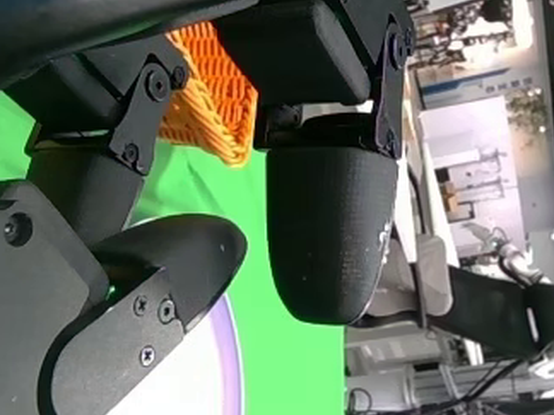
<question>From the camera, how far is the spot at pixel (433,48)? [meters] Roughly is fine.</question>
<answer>4.8</answer>
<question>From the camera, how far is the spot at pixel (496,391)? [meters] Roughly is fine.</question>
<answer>2.5</answer>
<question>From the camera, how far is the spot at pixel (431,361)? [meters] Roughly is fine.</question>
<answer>2.7</answer>
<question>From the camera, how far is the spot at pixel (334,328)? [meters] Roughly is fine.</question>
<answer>0.8</answer>
